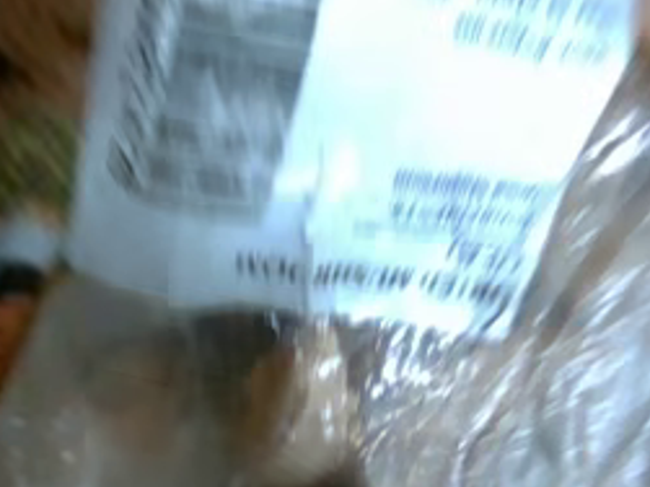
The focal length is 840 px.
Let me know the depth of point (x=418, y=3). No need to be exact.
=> approx. 0.09 m
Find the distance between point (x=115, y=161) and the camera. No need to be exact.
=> approx. 0.09 m
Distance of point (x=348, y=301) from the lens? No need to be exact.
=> approx. 0.10 m
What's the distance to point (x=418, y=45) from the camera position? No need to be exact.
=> approx. 0.09 m
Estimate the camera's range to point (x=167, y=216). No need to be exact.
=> approx. 0.09 m
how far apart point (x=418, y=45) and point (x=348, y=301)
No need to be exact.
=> approx. 0.03 m
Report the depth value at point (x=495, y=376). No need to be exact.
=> approx. 0.11 m
